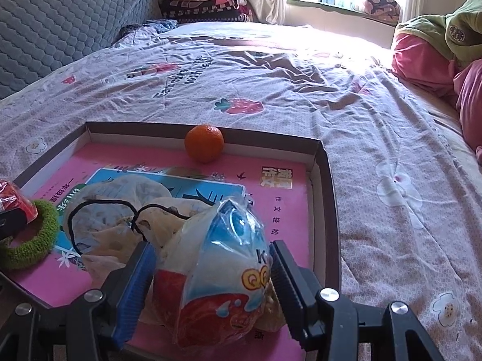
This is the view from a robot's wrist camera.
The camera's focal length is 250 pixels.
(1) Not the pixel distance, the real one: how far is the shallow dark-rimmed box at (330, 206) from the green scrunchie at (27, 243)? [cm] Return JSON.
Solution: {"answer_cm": 23.8}
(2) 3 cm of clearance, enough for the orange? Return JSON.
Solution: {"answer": false}
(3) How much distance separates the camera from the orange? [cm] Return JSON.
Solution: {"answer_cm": 24.8}
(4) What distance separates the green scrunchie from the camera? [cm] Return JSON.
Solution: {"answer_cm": 15.6}
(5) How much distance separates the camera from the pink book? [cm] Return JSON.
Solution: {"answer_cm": 19.7}
